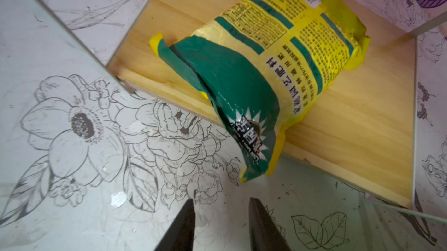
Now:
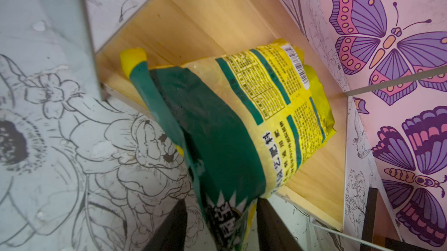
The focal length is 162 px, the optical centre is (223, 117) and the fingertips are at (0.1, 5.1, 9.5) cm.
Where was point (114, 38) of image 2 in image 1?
[122, 44]
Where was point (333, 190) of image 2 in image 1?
[388, 156]
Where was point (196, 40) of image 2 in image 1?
[186, 27]
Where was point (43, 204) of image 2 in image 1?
[105, 163]
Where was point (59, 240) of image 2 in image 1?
[116, 186]
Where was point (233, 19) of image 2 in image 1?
out of view
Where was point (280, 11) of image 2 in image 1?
out of view
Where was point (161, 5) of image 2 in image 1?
[153, 8]
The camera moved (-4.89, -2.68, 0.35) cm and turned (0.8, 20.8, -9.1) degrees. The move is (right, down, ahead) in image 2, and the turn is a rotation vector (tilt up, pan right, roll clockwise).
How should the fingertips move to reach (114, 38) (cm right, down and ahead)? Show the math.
Same point in image 1: (122, 44)
Lens distortion: small
Without the rotation = (122, 44) rotated by (-0.8, -20.8, 9.1) degrees = (33, -6)
Disparity in x = 33 − 114 = -81 px
Pixels from centre = 33 − 223 = -190 px
Depth = (focal length × move right − pixels from centre × move ahead) ÷ disparity = (162 × (-4.89) − (-190) × 0.35) ÷ (-81) = (-792.18 − (-66.5)) ÷ (-81) = -725.68 ÷ (-81) = 9.0 cm
Right of the camera ≈ -6.0 cm
Down from the camera ≈ -4.1 cm
From the fingertips = (right, down, depth) − fingertips = (-6.0, -4.1, 9.0) − (0.1, 5.1, 9.5) = (-6.1, -9.2, -0.5) cm
Would closing now pinch that exact spot? no
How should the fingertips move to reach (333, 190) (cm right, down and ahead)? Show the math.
Same point in image 1: (388, 156)
Lens distortion: small
Without the rotation = (388, 156) rotated by (-0.8, -20.8, 9.1) degrees = (292, 165)
Disparity in x = 292 − 333 = -41 px
Pixels from centre = 292 − 223 = 69 px
Depth = (focal length × move right − pixels from centre × move ahead) ÷ disparity = (162 × (-4.89) − 69 × 0.35) ÷ (-41) = (-792.18 − 24.15) ÷ (-41) = -816.33 ÷ (-41) = 19.9 cm
Right of the camera ≈ 13.6 cm
Down from the camera ≈ 8.4 cm
From the fingertips = (right, down, depth) − fingertips = (13.6, 8.4, 19.9) − (0.1, 5.1, 9.5) = (13.5, 3.3, 10.4) cm
Would closing now pinch that exact spot? no
